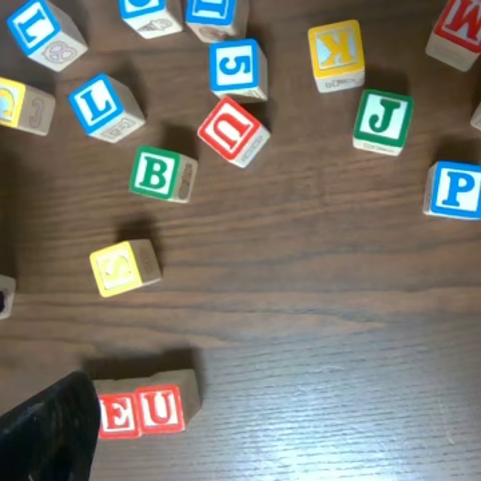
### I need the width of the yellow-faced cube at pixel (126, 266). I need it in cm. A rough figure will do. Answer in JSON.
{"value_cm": 4}

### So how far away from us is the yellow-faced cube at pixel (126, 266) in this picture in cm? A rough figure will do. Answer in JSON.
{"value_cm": 28}

